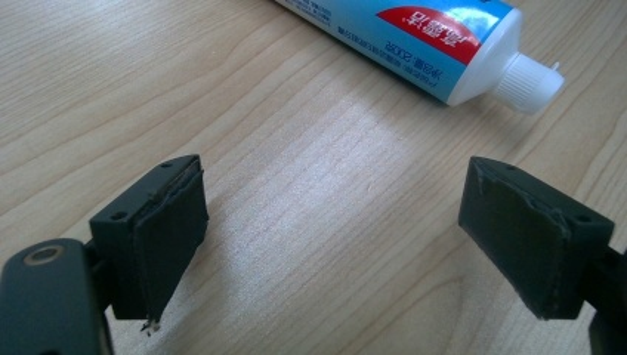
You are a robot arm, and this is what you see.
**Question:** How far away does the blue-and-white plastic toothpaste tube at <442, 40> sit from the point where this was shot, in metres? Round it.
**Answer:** approx. 0.11 metres

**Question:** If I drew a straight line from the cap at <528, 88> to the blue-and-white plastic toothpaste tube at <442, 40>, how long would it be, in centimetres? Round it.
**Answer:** approx. 3 centimetres

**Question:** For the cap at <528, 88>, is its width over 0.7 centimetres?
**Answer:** yep

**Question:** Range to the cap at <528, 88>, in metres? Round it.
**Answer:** approx. 0.11 metres

